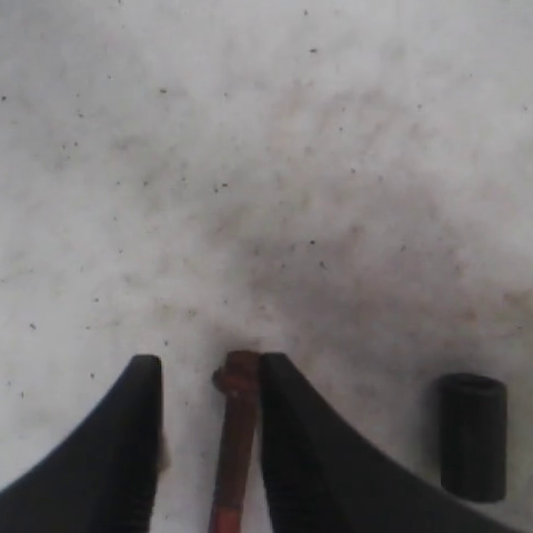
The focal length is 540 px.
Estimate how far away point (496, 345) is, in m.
0.17
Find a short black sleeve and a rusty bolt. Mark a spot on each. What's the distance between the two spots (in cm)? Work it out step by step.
Short black sleeve: at (473, 436), depth: about 15.7 cm
Rusty bolt: at (234, 445), depth: about 16.9 cm
Offset in the image plane: about 6.8 cm
Depth offset = 16.9 - 15.7 = 1.2 cm
Total distance = sqrt(offset in the image plane^2 + depth offset^2) = sqrt(6.8^2 + 1.2^2) = 6.9 cm
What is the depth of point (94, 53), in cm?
16.9
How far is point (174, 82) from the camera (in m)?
0.17
